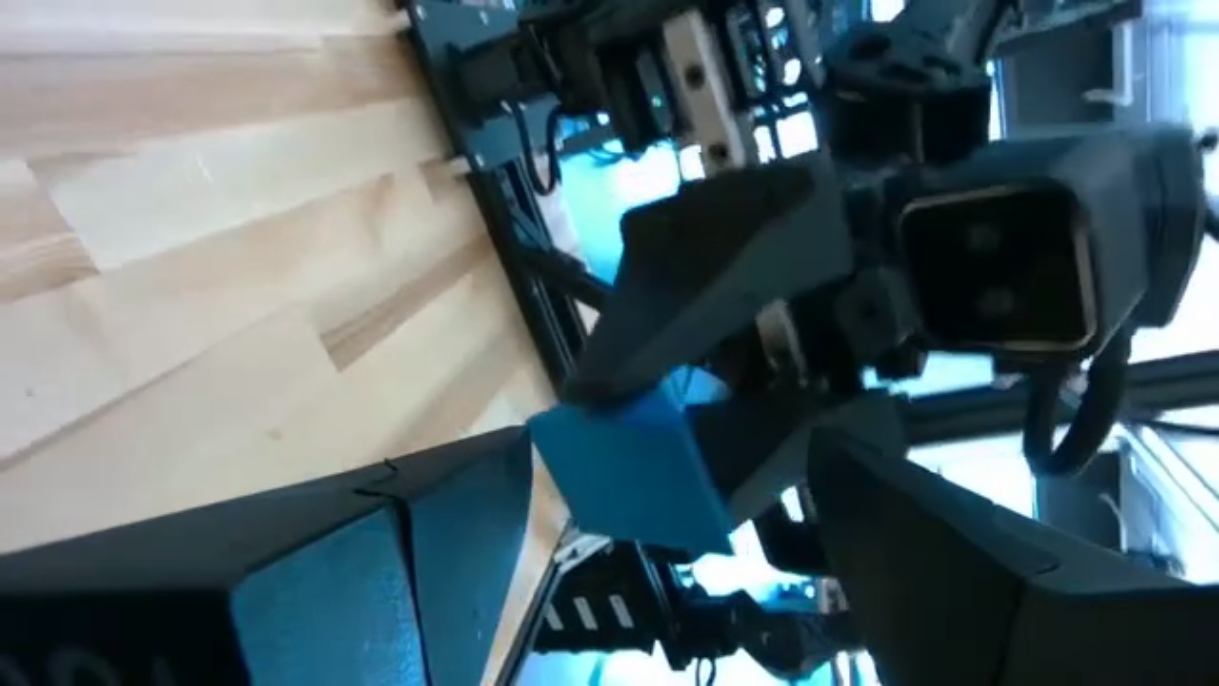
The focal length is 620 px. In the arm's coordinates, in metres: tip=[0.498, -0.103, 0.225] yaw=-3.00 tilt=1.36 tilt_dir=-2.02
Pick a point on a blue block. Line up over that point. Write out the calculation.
Blue block: pixel (629, 467)
Going straight down, the gripper lands at: (672, 457)
Error right in the image ≈ 0.005 m (measured in the arm's xy plane; from this camera angle, the point appears left of the landing spot)
Error up in the image ≈ 0.001 m
Image right, in the arm's axes = (cos(yaw), sin(yaw)) = (cos(-3.00), sin(-3.00)) = (-0.990, -0.141)
Image up, in the arm's axes = (-sin(yaw), cos(yaw)) = (0.141, -0.990)
Move = error right × image right + error up × image up = 0.005 × (-0.990, -0.141) + 0.001 × (0.141, -0.990) = (-0.005, -0.002) m
Goal = tip + move = (0.498, -0.103) + (-0.005, -0.002) = (0.493, -0.105) m
Length of the move = √((-0.005)² + (-0.002)²) = 0.005 m
Already lined up (within 0.02 m)? 0.005 < 0.02, so yes
